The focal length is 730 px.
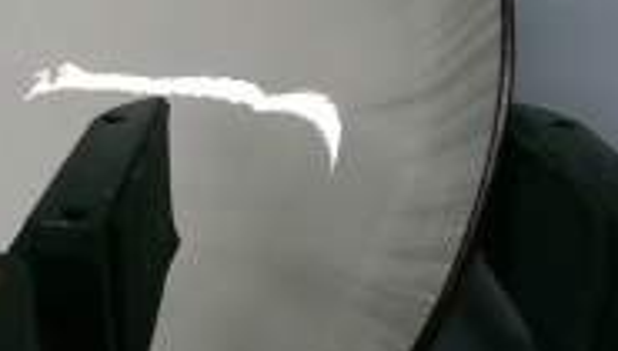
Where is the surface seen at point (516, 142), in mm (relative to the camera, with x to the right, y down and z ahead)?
(27, -5, 98)

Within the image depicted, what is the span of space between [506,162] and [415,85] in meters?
0.023

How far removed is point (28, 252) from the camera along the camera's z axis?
0.238ft

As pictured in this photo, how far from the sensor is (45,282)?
73 mm

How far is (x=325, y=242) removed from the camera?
11.9 cm

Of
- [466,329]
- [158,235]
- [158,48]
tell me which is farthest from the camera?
[158,48]

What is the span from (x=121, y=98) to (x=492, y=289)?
7.8cm

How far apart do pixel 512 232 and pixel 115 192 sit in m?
0.050

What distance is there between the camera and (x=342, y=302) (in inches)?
4.43

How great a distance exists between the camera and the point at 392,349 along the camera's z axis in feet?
0.315

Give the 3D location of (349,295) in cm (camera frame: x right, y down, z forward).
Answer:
(0.6, 1.8, 11.2)

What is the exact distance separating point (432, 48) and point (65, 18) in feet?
0.270

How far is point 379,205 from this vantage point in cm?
11.5

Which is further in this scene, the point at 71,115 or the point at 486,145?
the point at 71,115

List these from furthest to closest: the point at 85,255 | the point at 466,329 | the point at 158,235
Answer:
1. the point at 466,329
2. the point at 158,235
3. the point at 85,255

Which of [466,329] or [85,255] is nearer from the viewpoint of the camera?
[85,255]

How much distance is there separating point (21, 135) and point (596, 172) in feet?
0.366

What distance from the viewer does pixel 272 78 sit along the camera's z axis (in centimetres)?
13.3

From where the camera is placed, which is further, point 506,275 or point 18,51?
point 18,51

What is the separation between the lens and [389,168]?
0.383ft

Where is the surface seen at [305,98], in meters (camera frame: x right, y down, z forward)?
(-0.001, -0.014, 0.130)

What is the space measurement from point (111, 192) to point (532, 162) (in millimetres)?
51

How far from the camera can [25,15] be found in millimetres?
154
